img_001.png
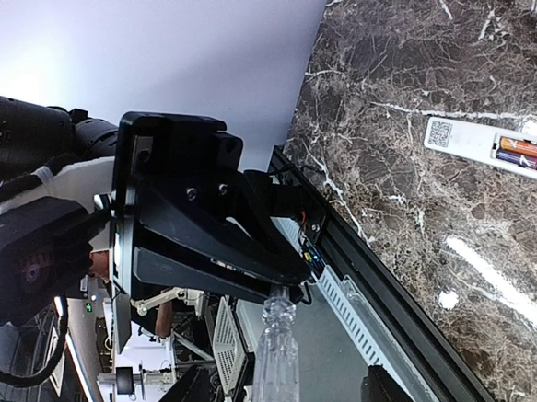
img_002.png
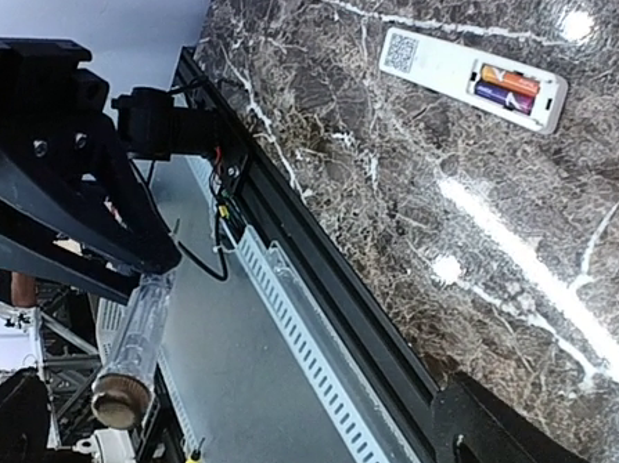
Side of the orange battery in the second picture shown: right.
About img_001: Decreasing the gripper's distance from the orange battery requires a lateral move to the right.
